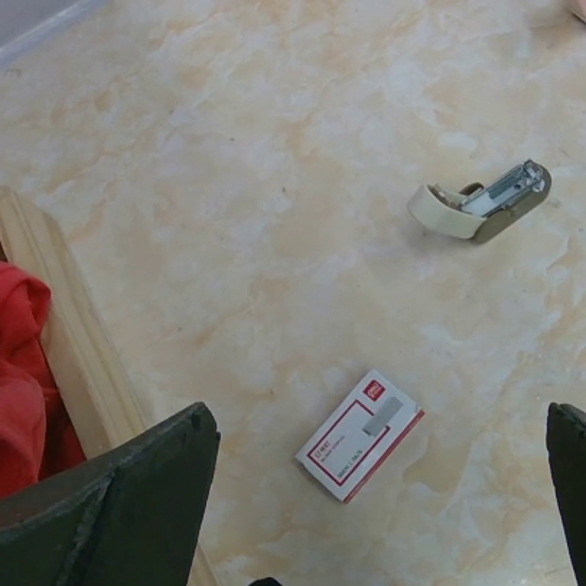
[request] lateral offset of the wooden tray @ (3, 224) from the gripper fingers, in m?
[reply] 0.235 left
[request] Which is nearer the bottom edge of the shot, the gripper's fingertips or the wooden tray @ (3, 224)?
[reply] the gripper's fingertips
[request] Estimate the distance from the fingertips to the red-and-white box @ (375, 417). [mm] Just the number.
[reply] 171
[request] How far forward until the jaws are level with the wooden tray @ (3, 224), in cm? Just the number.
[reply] 19.7
